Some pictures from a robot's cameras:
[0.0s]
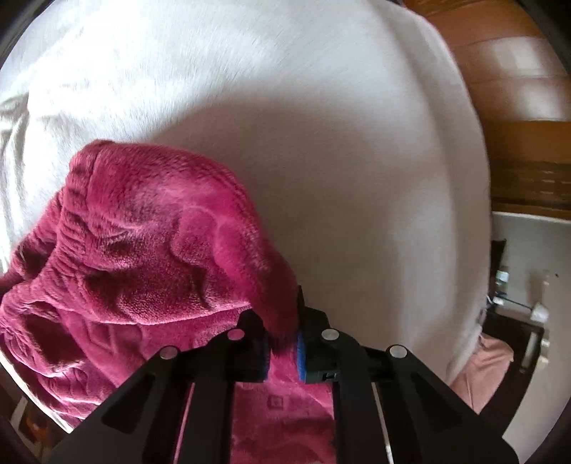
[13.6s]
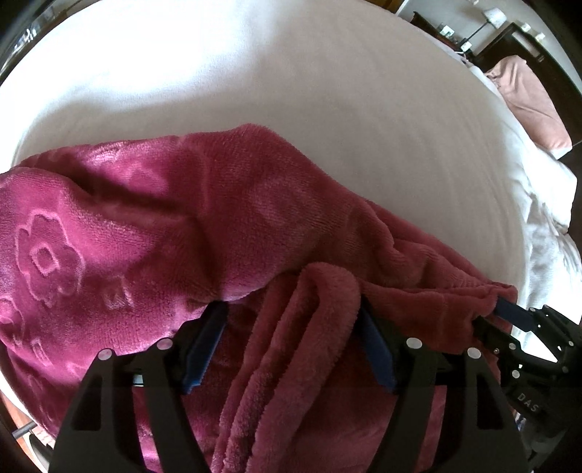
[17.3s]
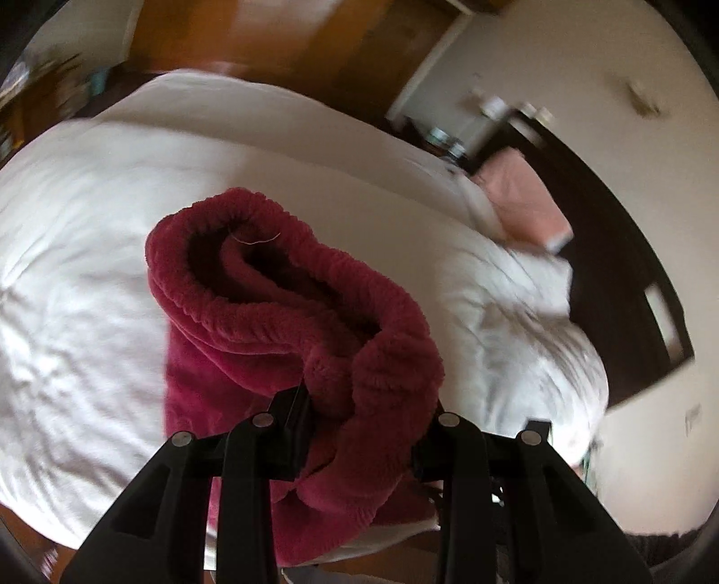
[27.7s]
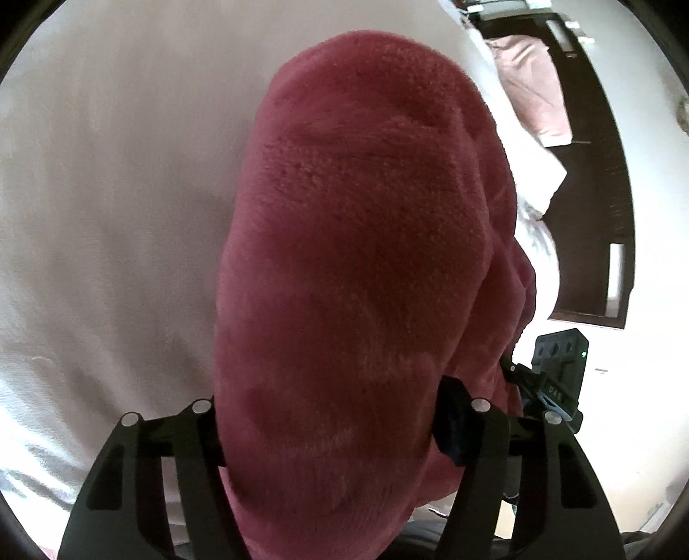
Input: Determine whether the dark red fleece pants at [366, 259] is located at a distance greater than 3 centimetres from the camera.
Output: yes
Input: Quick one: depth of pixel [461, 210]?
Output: 8.3 centimetres
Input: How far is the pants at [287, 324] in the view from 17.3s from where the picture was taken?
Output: 9.8 centimetres
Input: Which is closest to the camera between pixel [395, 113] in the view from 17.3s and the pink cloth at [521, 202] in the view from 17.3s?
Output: the pink cloth at [521, 202] in the view from 17.3s
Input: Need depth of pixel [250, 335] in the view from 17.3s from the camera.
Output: 9.7 centimetres
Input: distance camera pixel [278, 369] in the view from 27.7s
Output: 7.5 centimetres
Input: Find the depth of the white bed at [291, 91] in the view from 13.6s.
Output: 16.9 centimetres
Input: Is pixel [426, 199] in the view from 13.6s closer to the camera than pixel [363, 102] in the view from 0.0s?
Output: no
